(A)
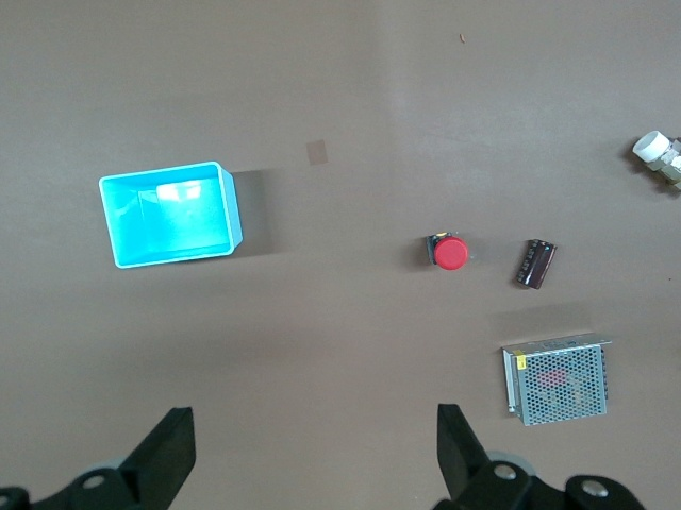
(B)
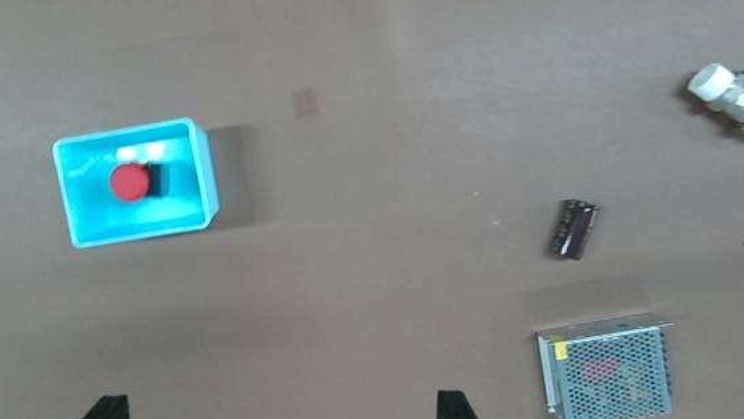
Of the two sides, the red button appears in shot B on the left.
